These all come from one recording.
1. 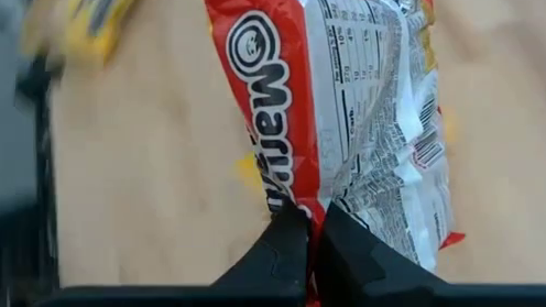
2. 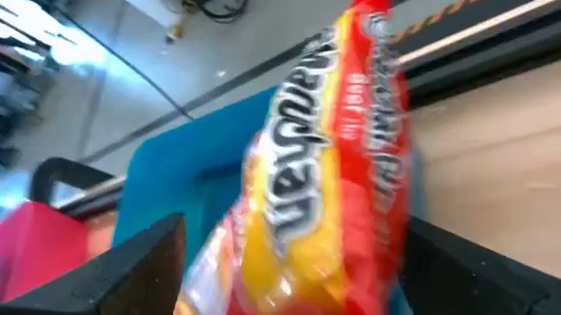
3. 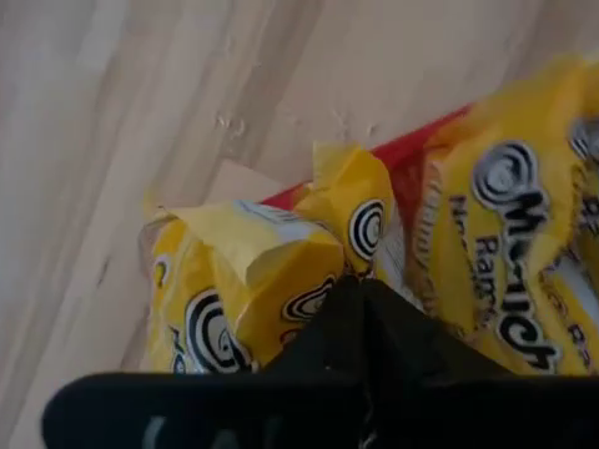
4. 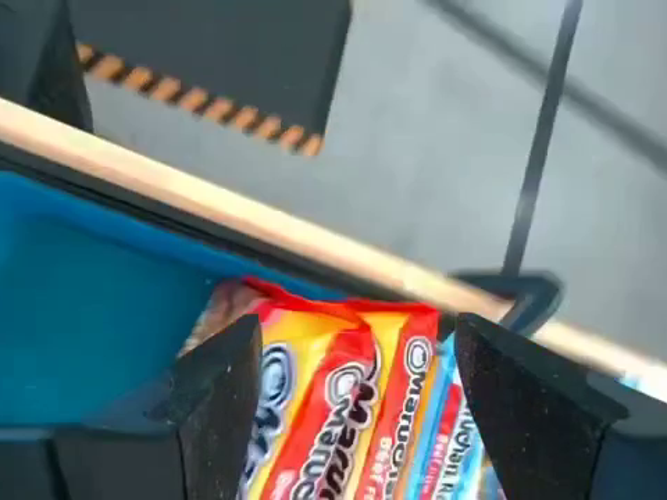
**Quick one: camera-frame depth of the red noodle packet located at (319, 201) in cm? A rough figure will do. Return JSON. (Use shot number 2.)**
{"estimate_cm": 9}

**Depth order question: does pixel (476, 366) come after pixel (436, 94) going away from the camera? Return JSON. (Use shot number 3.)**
{"estimate": false}

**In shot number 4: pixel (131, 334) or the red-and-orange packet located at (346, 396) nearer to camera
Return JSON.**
{"estimate": "red-and-orange packet located at (346, 396)"}

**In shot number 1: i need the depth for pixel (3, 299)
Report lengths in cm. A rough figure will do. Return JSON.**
{"estimate_cm": 27}

